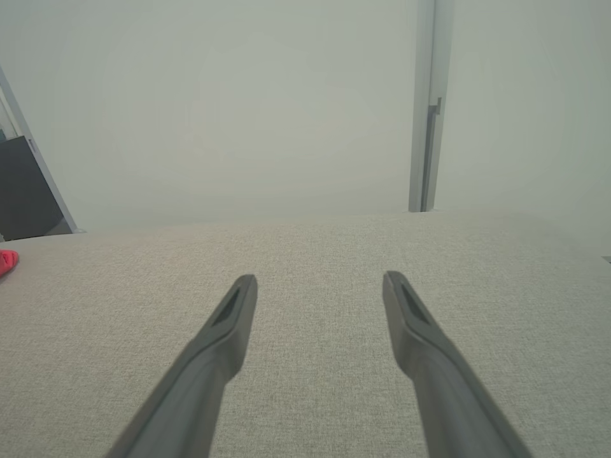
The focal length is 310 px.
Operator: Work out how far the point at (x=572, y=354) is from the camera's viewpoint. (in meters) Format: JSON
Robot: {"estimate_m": 0.229}
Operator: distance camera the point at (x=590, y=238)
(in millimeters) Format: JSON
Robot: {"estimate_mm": 793}
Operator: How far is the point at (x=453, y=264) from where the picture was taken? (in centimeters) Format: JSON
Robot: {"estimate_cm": 35.1}
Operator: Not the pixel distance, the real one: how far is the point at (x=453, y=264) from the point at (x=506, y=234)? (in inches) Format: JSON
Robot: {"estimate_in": 4.8}
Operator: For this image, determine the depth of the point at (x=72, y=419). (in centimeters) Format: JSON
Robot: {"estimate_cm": 22.4}
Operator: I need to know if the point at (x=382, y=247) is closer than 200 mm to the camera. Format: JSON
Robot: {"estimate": false}
